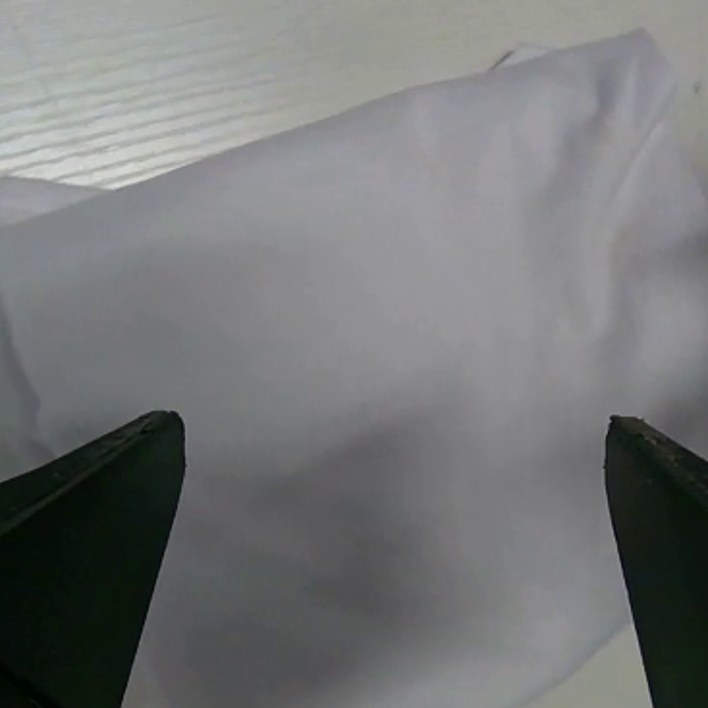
> How far is it from the fingertips to the white cloth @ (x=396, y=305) (centimeters)? Digits only.
11.0
